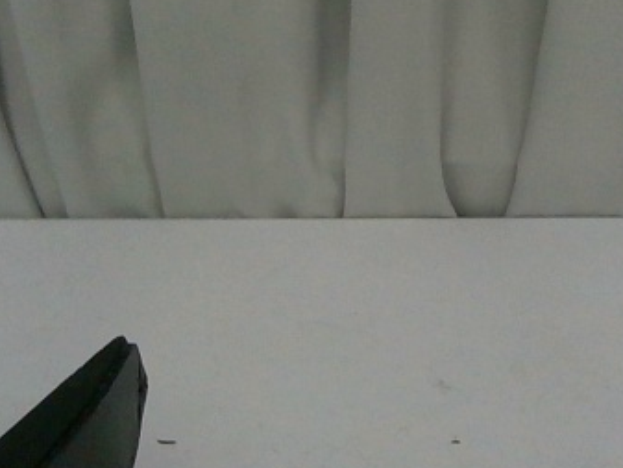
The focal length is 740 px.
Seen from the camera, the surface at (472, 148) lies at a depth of 21.7 inches.
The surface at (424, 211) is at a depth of 23.4 inches.
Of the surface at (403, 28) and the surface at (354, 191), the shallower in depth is the surface at (403, 28).
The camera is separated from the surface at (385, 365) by 18.5 inches.
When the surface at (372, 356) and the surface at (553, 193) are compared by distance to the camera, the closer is the surface at (372, 356).
